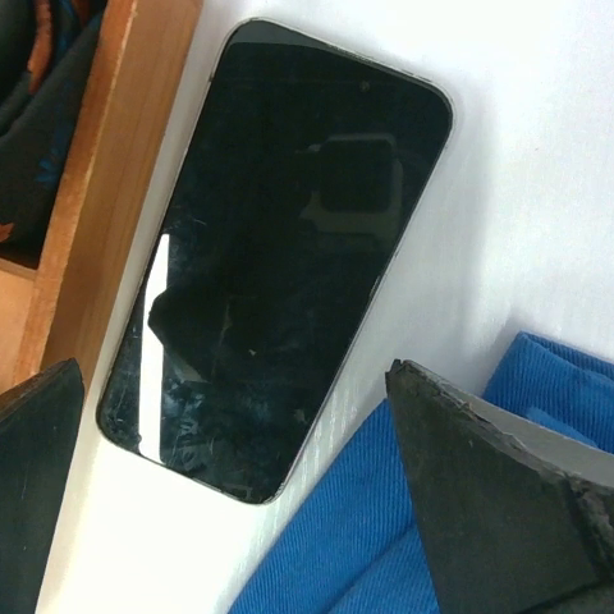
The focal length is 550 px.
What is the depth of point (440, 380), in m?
0.125
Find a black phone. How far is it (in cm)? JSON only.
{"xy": [324, 128], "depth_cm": 16.4}
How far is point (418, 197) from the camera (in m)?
0.164
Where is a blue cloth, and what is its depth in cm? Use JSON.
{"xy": [343, 566], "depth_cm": 18.0}
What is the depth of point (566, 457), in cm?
8.1
